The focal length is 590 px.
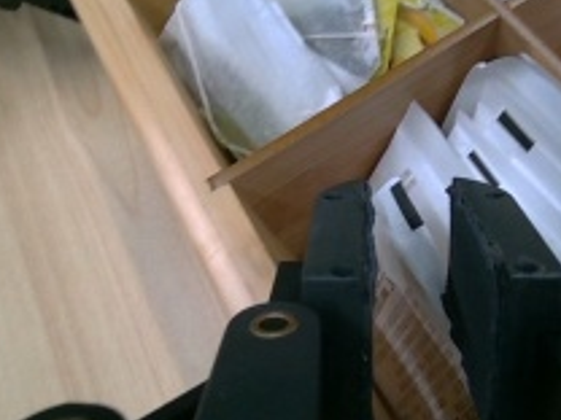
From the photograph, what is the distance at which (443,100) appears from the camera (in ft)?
0.42

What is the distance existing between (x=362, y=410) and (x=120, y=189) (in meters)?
0.16

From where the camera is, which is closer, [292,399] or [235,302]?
[292,399]

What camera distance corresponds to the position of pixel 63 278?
212mm

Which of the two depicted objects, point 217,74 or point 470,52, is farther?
point 217,74

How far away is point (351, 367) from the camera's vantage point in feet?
0.24

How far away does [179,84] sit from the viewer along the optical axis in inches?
5.57

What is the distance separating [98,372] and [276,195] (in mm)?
101

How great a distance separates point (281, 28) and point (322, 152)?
0.03 metres

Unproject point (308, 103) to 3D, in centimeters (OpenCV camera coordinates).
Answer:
(0.7, -2.5, 13.5)

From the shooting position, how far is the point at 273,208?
0.442 ft

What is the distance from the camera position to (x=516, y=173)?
0.376 feet

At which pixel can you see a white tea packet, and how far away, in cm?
(411, 329), 11.7 cm

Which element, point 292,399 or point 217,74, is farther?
point 217,74

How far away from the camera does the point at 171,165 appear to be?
126 millimetres

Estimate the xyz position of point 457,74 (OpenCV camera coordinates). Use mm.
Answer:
(39, -30, 124)

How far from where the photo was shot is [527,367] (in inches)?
2.80

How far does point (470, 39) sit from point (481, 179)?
1.17 inches
